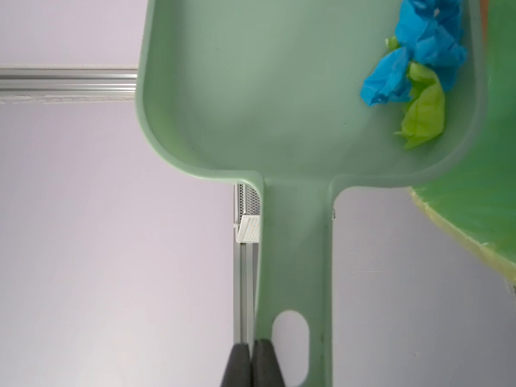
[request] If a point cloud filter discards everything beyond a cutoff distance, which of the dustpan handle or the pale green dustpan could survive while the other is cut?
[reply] the dustpan handle
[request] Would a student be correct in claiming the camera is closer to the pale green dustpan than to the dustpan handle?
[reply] no
